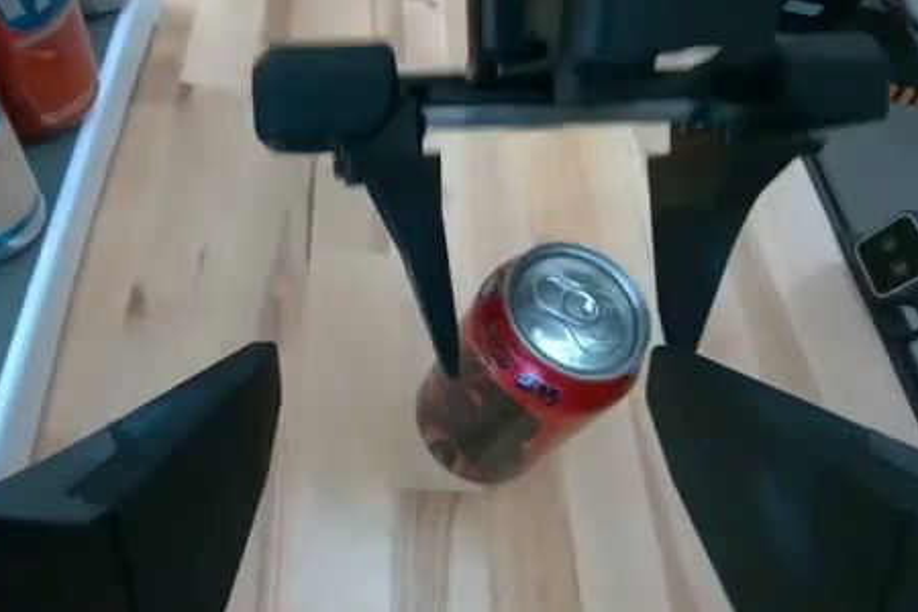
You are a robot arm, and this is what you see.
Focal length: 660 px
How wide do my fingers need to spread to hold the red cola can near (555, 321) in centimetres? Round it.
Answer: 6 cm
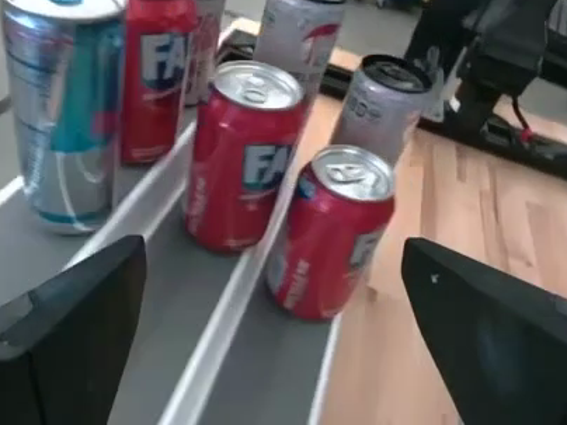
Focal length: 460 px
How wide do my fingers need to spread to hold the red can near (253, 108) in centimetres? Round it.
Answer: 6 cm
